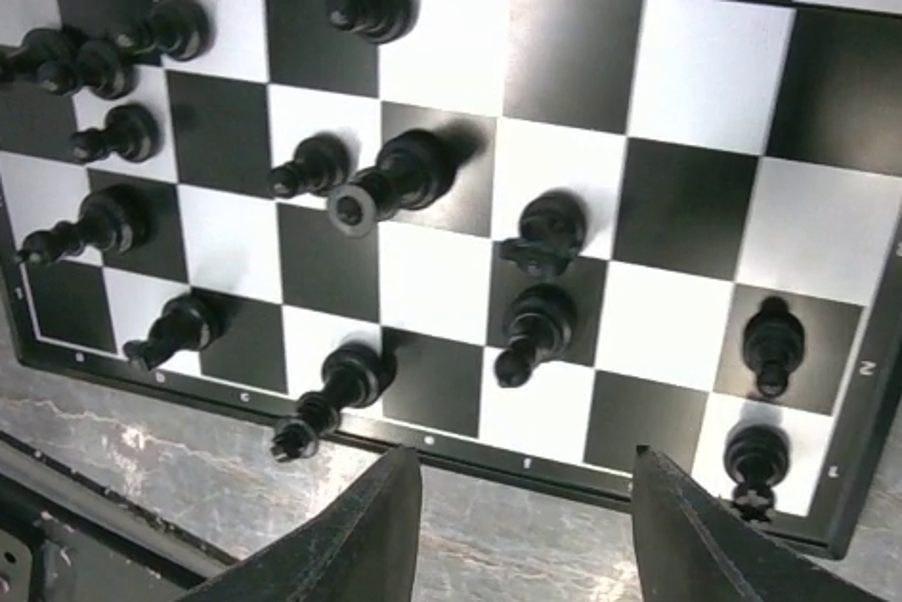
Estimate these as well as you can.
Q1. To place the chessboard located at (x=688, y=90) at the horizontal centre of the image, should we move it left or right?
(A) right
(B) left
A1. B

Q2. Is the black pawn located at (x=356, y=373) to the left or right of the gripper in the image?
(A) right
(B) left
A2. B

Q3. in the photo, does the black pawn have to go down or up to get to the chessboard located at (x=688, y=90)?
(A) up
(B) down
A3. A

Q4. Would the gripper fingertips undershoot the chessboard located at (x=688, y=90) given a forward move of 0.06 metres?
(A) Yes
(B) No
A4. A

